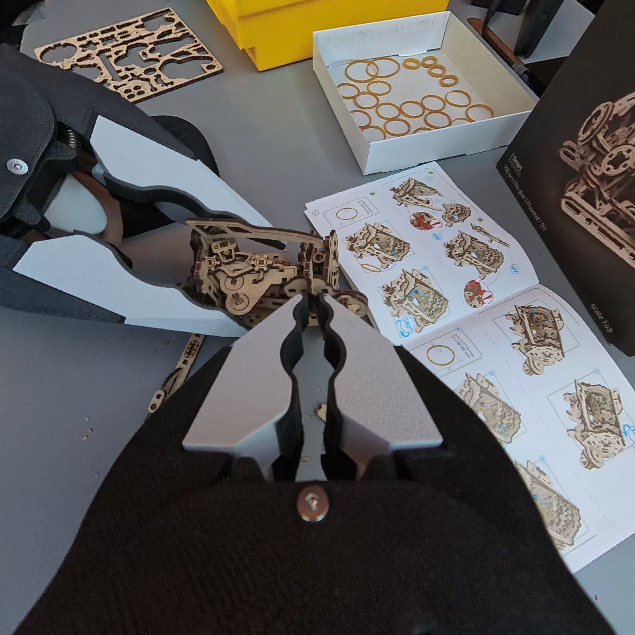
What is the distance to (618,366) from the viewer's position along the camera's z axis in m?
0.191

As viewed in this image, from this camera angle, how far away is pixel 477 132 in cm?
24.9

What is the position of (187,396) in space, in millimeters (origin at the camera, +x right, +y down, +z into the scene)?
(-38, 23, 77)

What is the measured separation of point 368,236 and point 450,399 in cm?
17.4

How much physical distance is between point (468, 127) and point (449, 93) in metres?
0.107

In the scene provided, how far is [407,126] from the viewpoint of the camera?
286 millimetres

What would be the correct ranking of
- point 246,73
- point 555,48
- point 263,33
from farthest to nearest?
point 555,48, point 246,73, point 263,33

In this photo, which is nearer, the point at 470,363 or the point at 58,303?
the point at 58,303

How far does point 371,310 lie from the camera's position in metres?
0.192

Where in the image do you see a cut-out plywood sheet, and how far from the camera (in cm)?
(127, 55), 33.4 cm

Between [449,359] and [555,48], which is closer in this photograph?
[449,359]

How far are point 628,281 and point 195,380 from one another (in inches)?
10.48

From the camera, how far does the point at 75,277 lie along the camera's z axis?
0.112 meters

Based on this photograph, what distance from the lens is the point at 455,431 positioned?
6.7cm

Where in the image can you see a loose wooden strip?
(178, 371)

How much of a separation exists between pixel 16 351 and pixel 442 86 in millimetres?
484

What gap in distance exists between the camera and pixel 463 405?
7.4cm

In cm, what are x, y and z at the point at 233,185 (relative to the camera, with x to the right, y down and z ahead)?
(-8.1, -12.7, 25.6)

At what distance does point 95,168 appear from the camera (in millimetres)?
125

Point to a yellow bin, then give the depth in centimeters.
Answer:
(326, 24), 30.7 centimeters

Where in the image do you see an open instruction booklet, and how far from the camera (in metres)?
(481,309), 0.206 metres
